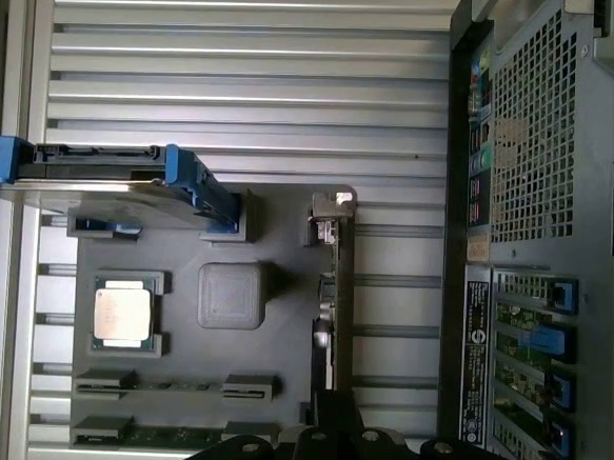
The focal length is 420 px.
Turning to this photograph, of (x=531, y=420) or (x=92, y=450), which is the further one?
(x=92, y=450)

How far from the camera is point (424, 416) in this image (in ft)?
1.042

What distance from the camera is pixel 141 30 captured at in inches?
13.70

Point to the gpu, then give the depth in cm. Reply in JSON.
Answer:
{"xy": [335, 302], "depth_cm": 24.6}

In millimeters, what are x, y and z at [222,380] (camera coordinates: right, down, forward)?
(-65, 117, 315)

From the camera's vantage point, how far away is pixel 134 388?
293mm

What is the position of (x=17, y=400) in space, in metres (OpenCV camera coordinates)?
(-0.233, 0.138, 0.323)

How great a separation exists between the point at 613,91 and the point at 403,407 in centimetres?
25.2

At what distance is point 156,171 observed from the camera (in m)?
0.176

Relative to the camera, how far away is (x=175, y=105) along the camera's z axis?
0.342 meters

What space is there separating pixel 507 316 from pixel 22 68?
432 millimetres

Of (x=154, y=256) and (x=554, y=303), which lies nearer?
(x=554, y=303)

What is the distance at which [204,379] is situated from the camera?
0.315 m

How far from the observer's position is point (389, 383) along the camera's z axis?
0.321 metres

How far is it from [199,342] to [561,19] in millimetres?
302

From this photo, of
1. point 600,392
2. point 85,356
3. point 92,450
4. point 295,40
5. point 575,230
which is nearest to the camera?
point 600,392

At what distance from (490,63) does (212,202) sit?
21.0cm

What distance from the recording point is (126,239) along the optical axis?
0.323m
